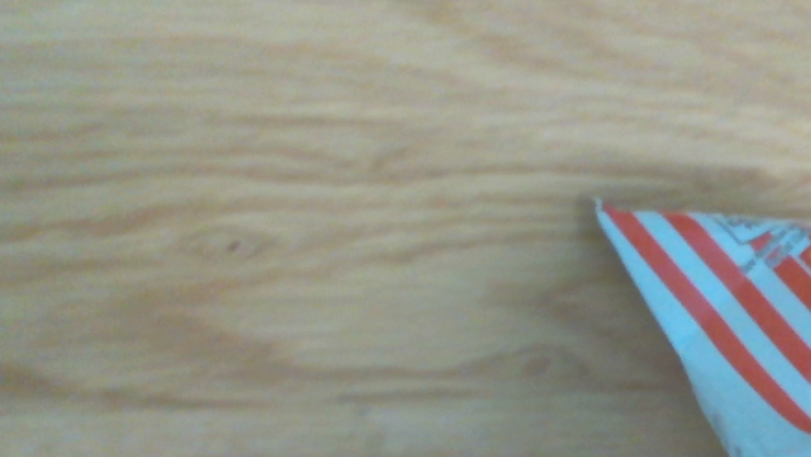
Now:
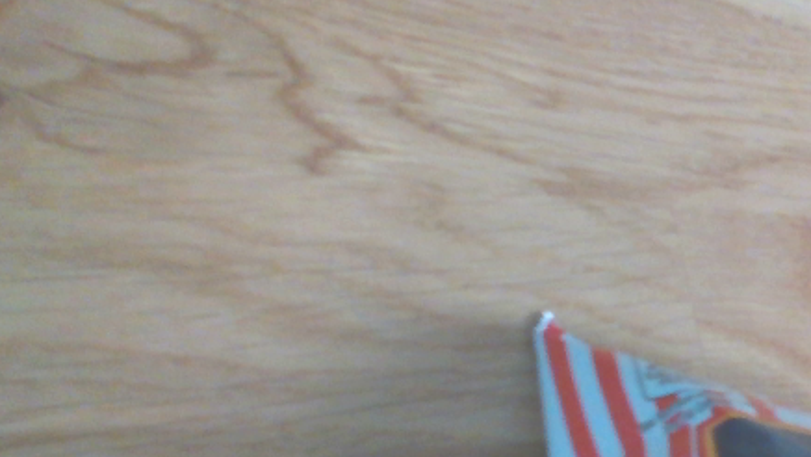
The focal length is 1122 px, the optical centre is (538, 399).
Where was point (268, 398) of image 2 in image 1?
[465, 110]
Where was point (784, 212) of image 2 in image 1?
out of view
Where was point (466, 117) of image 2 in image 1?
out of view
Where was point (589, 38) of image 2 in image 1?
out of view
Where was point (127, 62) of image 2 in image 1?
out of view
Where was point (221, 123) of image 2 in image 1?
out of view
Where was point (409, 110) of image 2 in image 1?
out of view
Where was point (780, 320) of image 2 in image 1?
out of view
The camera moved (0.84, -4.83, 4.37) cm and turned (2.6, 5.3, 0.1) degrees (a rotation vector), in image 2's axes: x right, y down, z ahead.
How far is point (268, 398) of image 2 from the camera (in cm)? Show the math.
Match in image 1: (465, 110)
Lens distortion: small
With the camera's turn undone = (465, 110) rotated by (-2.6, -5.3, -0.1) degrees = (361, 161)
Shift in y = 161 − 398 = -237 px
Pixels from centre = 161 − 399 = -238 px
Depth = (focal length × move down − pixels from centre × move ahead) ÷ shift = (1122 × (-4.83) − (-238) × 4.37) ÷ (-237) = (-5419.26 − (-1040.06)) ÷ (-237) = -4379.2 ÷ (-237) = 18.5 cm
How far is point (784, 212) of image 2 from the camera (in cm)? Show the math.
Match in image 1: out of view, so can't triangulate
Depth by eye ≈ 25.6 cm
